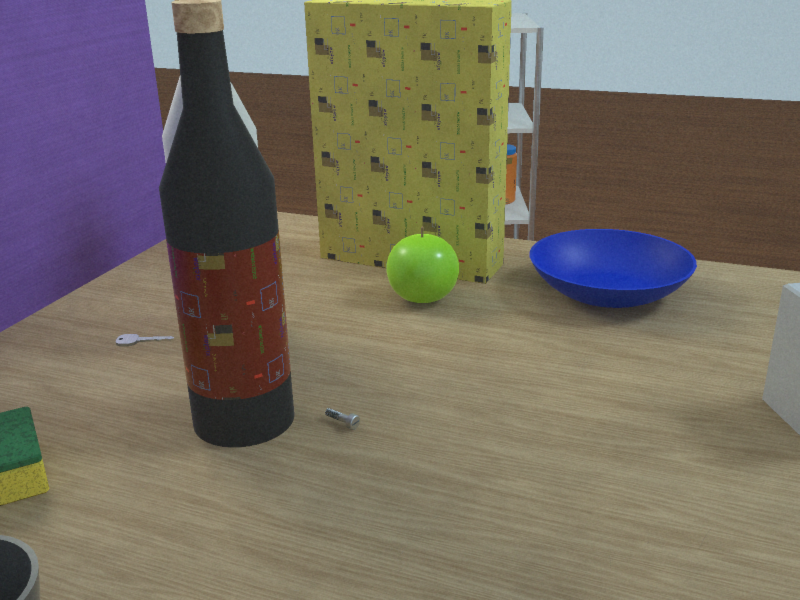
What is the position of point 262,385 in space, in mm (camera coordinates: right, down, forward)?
(-97, 60, 603)

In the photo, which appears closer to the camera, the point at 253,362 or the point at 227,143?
the point at 227,143

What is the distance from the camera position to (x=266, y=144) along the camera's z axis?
13.215ft

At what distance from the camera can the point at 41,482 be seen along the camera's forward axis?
56.6 centimetres

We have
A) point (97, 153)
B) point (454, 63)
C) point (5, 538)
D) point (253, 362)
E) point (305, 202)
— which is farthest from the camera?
point (305, 202)

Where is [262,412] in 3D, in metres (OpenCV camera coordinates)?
(-0.098, 0.080, 0.611)

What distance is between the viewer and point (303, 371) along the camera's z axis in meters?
0.71

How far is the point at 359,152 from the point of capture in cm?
87.1

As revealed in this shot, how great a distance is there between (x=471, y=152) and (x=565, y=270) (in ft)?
0.53

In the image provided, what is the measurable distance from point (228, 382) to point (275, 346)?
0.133 feet

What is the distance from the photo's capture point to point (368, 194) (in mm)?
886

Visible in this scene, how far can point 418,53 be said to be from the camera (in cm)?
80.3

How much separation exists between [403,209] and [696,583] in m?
0.49

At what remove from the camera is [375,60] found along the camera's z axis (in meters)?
0.82

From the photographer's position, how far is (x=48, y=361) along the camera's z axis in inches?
29.13

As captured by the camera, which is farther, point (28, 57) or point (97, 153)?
point (97, 153)

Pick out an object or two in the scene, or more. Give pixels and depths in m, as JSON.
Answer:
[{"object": "key", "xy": [136, 339], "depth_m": 0.768}, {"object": "box", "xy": [410, 126], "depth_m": 0.836}]

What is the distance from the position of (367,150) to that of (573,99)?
13.683 ft
